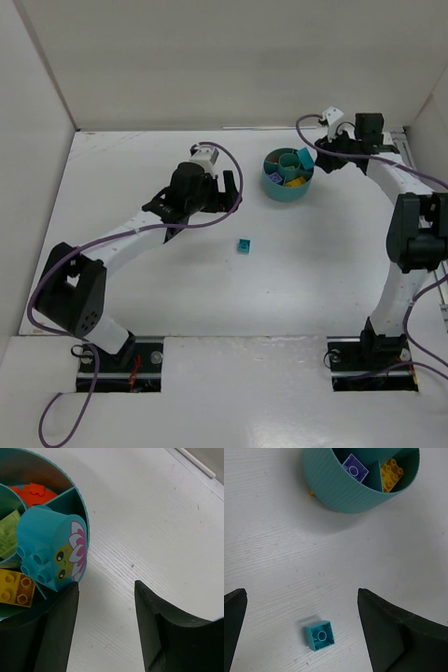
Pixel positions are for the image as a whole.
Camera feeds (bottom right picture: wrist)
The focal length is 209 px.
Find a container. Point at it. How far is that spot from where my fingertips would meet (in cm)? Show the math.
Where the fingertips would meet: pixel (300, 593), depth ~ 14.9 cm
Container: pixel (350, 492), depth ~ 25.9 cm
Forward = object depth - fingertip depth = 25.9 - 14.9 = 11.0 cm
Right of the fingertips ~ 5.7 cm
Down from the fingertips ~ -11.3 cm
Distance = sqrt(forward**2 + right**2 + down**2) = sqrt(11.0**2 + 5.7**2 + (-11.3)**2) = 16.8 cm
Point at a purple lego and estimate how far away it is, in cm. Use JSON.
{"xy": [355, 467], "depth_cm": 25.6}
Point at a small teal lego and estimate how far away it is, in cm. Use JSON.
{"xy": [319, 635], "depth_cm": 28.7}
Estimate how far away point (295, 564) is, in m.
0.299
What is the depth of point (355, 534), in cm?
34.5
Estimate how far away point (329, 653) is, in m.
0.302
